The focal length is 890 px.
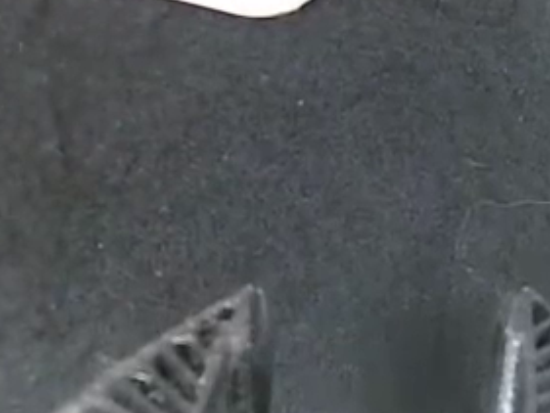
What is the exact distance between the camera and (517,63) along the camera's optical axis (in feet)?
0.660

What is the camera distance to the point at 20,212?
0.185 m

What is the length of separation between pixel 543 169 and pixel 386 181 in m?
0.035

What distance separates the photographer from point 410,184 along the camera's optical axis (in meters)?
0.191

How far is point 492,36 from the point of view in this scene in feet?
0.666

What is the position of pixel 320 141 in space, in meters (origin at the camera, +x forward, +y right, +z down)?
(0.193, 0.010, -0.014)

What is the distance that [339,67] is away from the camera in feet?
0.651

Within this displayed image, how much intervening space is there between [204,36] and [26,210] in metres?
0.054

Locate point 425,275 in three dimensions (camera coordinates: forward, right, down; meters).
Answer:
(0.186, 0.032, 0.014)

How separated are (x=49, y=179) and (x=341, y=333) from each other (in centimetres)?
6.8

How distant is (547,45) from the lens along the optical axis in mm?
203

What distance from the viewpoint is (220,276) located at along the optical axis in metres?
0.183

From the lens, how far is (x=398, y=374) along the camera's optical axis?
180mm

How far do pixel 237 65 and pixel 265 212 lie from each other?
0.035 metres

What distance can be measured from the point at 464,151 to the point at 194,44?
0.065 metres

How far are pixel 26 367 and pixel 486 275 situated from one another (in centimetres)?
9.4

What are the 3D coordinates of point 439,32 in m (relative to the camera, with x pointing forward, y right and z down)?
(0.202, 0.038, -0.040)

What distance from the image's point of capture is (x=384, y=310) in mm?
183
